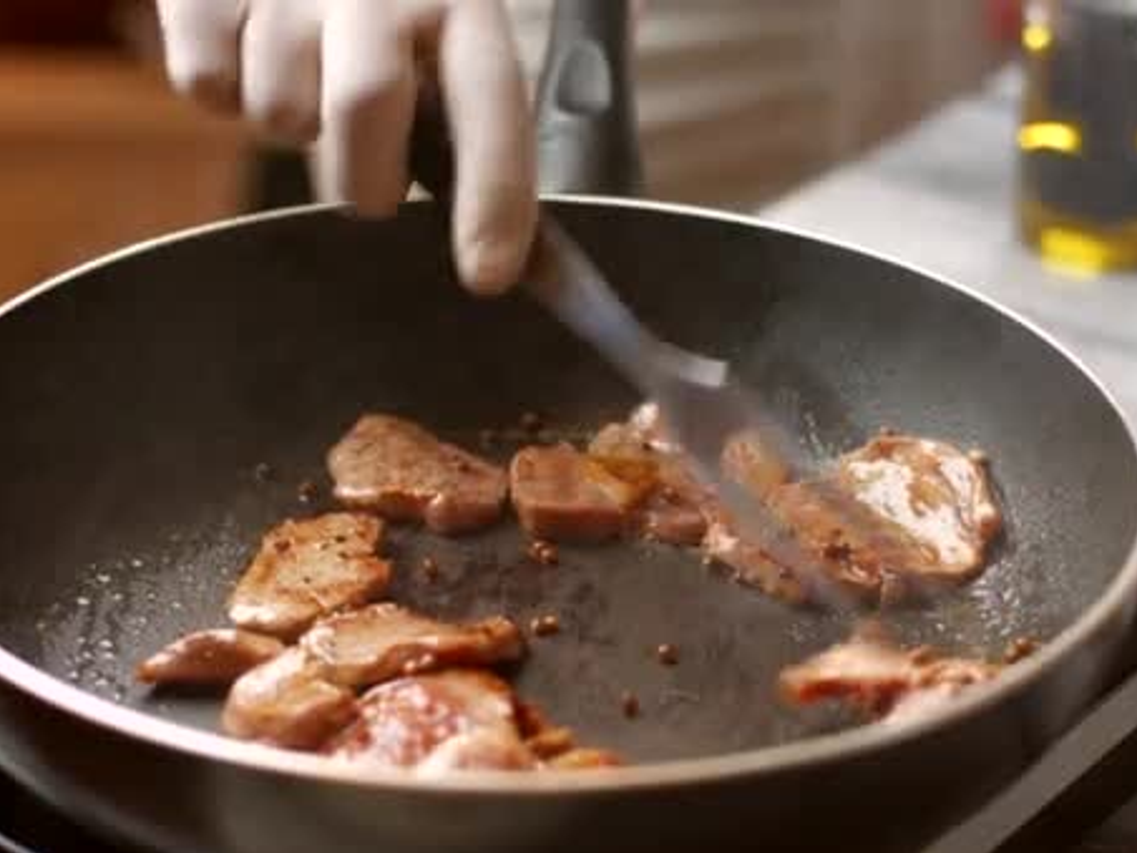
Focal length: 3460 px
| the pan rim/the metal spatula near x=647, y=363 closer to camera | the pan rim |
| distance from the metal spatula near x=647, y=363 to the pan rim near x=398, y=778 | 20.4 centimetres |
